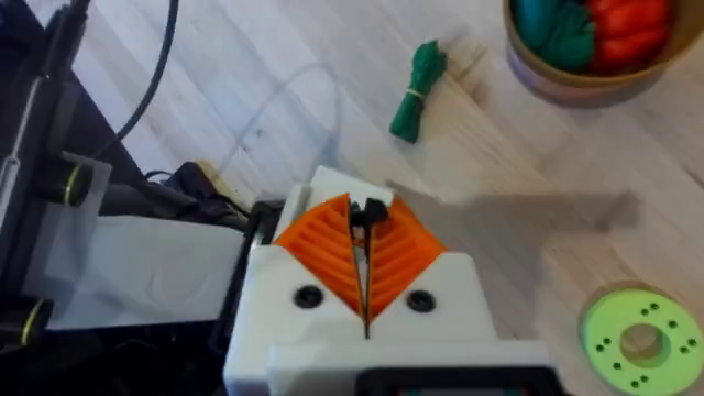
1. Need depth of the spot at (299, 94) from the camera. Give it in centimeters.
46.0 centimeters.
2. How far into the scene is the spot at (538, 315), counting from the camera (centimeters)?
38.3 centimeters.
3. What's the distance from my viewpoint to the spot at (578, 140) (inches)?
14.9 inches.
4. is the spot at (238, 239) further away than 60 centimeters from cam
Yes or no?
No.
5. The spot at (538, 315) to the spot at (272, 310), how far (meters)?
0.330 meters.
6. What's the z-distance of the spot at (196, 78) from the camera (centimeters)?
50.1 centimeters.
